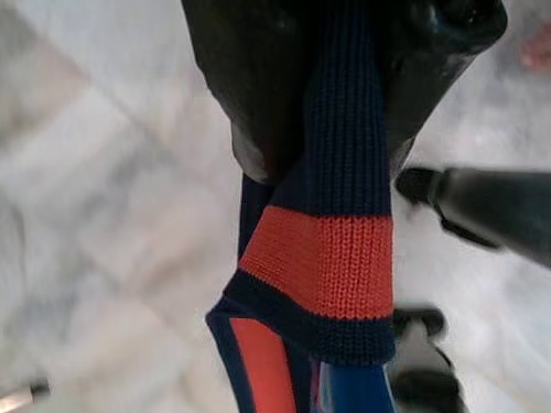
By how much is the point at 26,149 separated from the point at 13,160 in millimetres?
38

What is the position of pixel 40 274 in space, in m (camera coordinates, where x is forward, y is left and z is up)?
(0.910, 0.485, -0.141)

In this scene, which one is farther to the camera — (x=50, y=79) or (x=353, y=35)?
(x=50, y=79)

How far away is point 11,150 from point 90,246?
0.845ft

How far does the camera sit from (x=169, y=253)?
2.881 feet

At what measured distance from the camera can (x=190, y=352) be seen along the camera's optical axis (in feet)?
2.933

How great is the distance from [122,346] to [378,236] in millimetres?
948

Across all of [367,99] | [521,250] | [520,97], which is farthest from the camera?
[520,97]

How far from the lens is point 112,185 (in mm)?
880

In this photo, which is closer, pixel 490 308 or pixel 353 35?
pixel 353 35

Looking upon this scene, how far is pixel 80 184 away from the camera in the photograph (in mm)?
888

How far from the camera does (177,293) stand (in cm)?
88.4

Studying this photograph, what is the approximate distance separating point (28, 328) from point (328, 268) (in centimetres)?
103.8

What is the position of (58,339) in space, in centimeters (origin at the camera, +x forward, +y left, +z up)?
(91.6, 45.0, -27.7)

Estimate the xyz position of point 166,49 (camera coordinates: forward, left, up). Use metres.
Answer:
(0.852, 0.209, 0.303)

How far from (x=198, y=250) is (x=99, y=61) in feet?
1.378

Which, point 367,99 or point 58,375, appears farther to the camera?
point 58,375

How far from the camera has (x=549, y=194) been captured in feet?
1.047

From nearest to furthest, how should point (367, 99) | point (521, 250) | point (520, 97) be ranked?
point (367, 99)
point (521, 250)
point (520, 97)

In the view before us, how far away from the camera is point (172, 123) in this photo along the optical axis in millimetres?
859

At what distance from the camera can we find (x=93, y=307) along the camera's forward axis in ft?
2.960

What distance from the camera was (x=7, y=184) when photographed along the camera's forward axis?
0.911 metres

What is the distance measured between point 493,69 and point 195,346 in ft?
2.557
